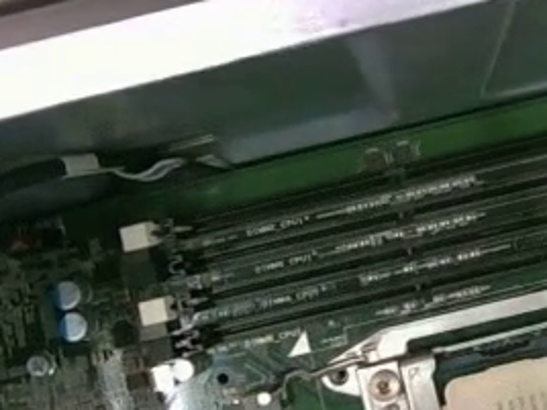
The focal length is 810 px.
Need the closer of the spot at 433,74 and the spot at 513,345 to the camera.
the spot at 433,74

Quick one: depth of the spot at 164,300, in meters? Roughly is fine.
roughly 0.22 m

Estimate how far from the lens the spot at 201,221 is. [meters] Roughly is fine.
roughly 0.23 m

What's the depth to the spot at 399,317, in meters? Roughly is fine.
roughly 0.22 m

